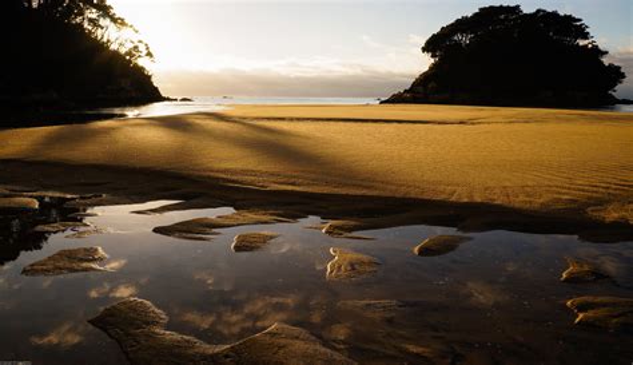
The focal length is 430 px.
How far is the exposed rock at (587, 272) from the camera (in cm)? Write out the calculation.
Endpoints: (560, 275), (609, 275)
Actual span ~ 37.2 cm
Apparent span = 609 - 560 = 49 px
Depth = focal length * actual span / apparent span = 430 * 37.2 / 49 = 326.4 cm
